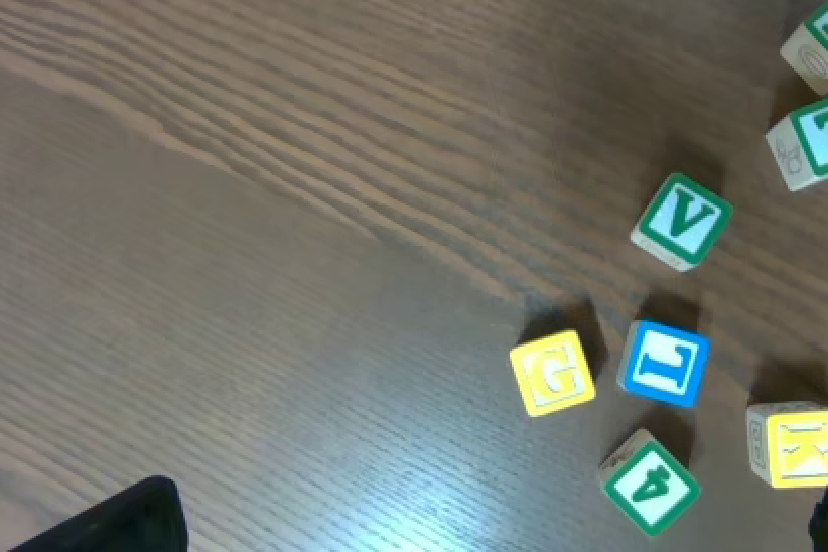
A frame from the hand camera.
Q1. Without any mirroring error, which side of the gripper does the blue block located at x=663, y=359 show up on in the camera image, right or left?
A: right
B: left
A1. A: right

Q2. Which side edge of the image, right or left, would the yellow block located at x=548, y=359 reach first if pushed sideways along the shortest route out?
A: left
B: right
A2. B: right

